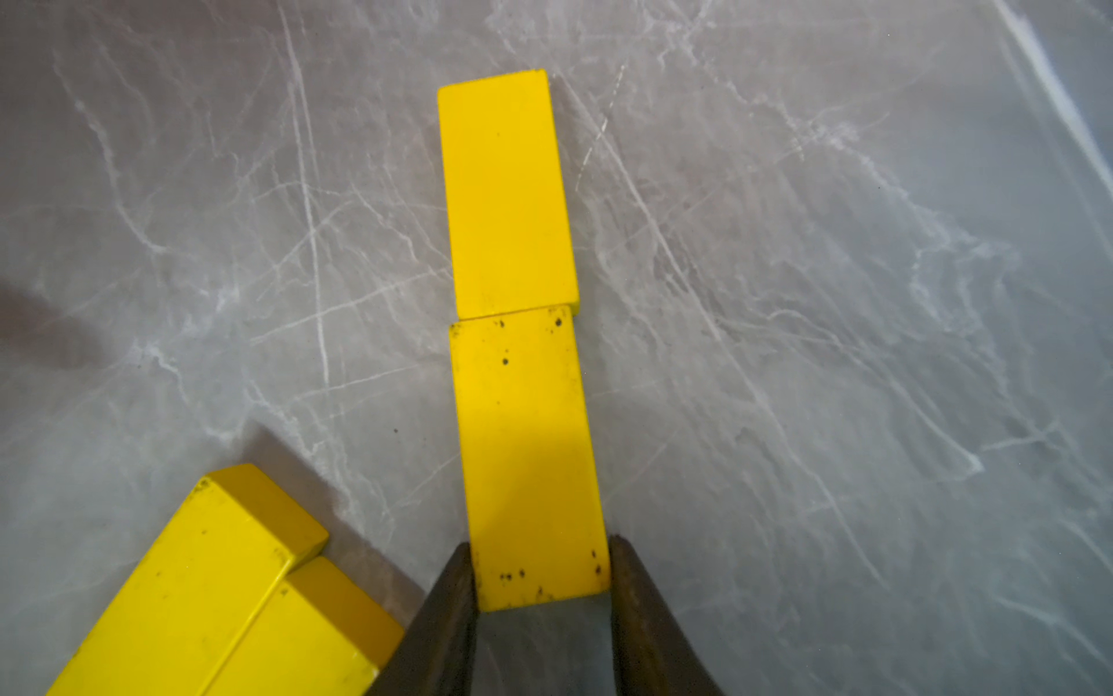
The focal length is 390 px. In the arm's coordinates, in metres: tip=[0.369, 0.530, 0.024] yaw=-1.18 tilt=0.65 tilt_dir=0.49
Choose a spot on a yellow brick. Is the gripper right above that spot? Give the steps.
Yellow brick: pixel (524, 445)
Going straight down, the gripper lands at: (547, 562)
Gap right in the image ~ -0.005 m
Gap up in the image ~ 0.027 m
Image right, in the arm's axes = (cos(yaw), sin(yaw)) = (cos(-1.18), sin(-1.18)) = (0.381, -0.925)
Image up, in the arm's axes = (-sin(yaw), cos(yaw)) = (0.925, 0.381)
Move = gap right * image right + gap up * image up = -0.005 * (0.381, -0.925) + 0.027 * (0.925, 0.381) = (0.023, 0.015) m
Target = tip + move = (0.369, 0.530) + (0.023, 0.015) = (0.392, 0.545) m
Distance to move = sqrt(0.023**2 + 0.015**2) = 0.027 m
Lined up (within 0.02 m)? 0.027 >= 0.02, so no
